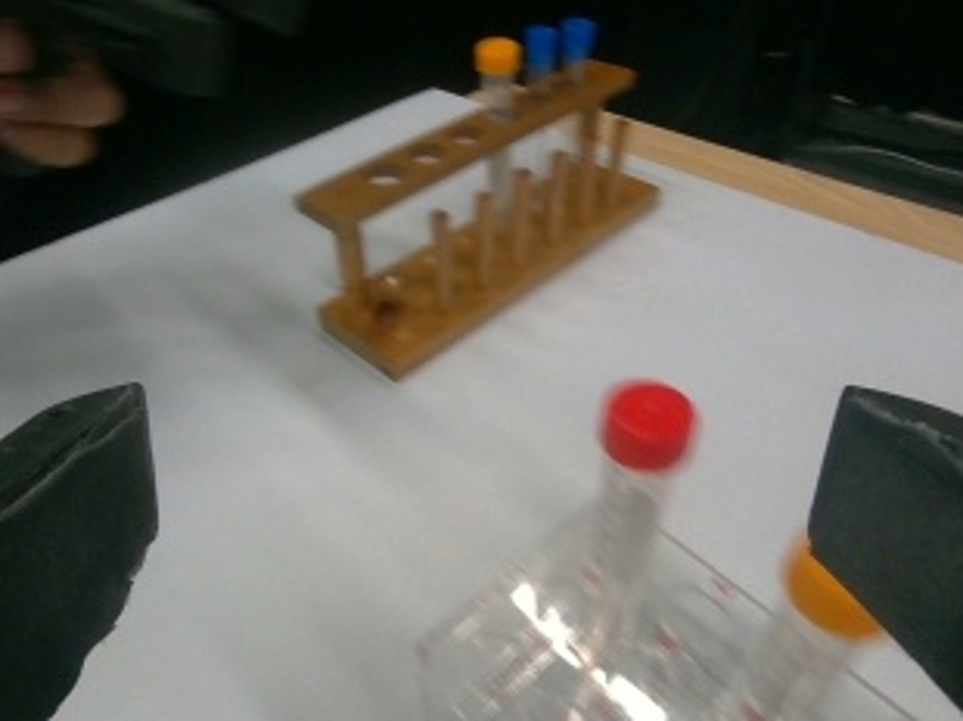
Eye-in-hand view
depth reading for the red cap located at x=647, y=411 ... 153 millimeters
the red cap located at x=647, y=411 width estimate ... 19 millimeters
